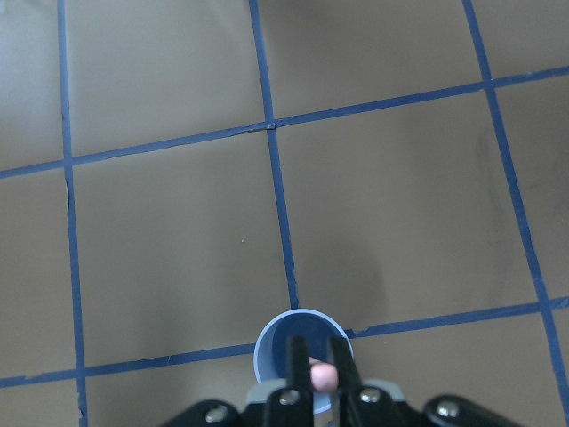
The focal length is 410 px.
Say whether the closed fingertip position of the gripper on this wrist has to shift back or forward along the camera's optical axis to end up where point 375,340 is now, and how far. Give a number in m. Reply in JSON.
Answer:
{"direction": "forward", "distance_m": 0.256}

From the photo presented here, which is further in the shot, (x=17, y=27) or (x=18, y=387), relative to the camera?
(x=17, y=27)

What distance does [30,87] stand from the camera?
49.7cm

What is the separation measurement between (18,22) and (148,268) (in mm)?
354

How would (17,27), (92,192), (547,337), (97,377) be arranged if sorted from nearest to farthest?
(547,337) < (97,377) < (92,192) < (17,27)

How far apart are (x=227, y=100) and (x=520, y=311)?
38.0 cm

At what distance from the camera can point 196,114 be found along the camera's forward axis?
473 mm

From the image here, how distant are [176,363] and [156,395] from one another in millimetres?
38

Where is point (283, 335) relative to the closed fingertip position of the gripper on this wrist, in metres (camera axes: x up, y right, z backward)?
(-0.051, -0.014, -0.213)

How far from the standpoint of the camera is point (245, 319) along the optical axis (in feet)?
1.421

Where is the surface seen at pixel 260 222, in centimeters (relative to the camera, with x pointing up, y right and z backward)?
(-0.8, -2.7, -44.7)

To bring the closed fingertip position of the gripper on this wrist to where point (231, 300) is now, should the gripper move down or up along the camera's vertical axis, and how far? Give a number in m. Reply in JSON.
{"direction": "down", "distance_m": 0.032}

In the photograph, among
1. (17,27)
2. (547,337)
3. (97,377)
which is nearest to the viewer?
(547,337)

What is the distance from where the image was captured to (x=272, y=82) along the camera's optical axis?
469 mm

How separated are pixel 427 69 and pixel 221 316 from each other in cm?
34.8

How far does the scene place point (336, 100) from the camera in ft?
1.508

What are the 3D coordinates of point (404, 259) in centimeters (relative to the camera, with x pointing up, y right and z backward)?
(-4.6, 12.3, -42.6)

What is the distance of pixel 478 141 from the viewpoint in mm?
437

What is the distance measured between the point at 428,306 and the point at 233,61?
343 millimetres

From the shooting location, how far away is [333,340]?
15.3 cm

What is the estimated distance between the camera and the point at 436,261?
42.3cm

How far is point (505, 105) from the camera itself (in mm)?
440

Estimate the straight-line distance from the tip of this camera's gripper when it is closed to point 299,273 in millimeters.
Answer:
274

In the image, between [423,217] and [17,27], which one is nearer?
[423,217]

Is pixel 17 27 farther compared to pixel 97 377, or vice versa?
pixel 17 27

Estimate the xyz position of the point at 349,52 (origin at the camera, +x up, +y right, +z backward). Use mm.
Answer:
(183, 72, -465)

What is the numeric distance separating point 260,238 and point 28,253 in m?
0.266
